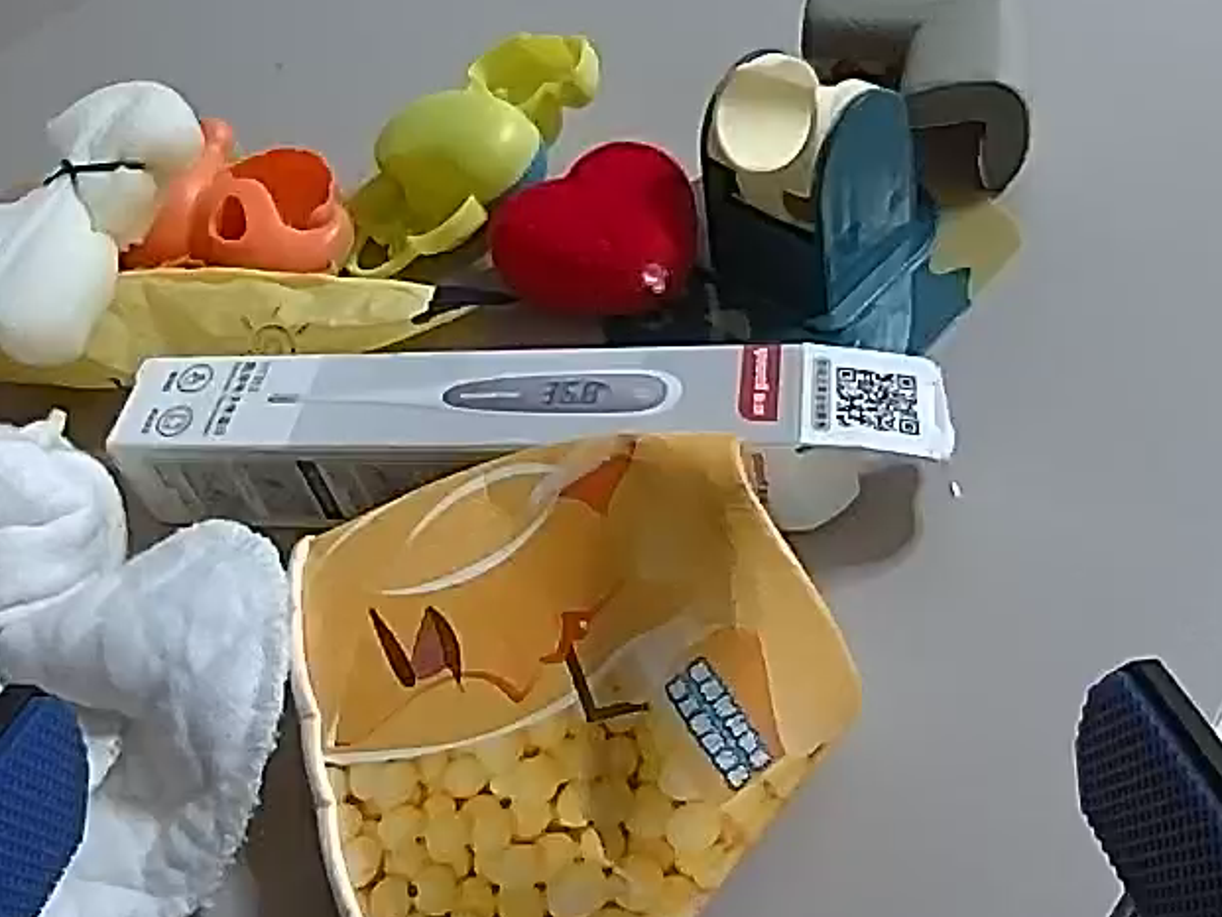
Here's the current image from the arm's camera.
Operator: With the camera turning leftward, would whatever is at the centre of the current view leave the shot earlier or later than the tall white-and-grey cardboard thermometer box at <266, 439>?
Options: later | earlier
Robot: earlier
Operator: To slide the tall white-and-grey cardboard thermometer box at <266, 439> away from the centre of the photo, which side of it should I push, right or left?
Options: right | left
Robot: right
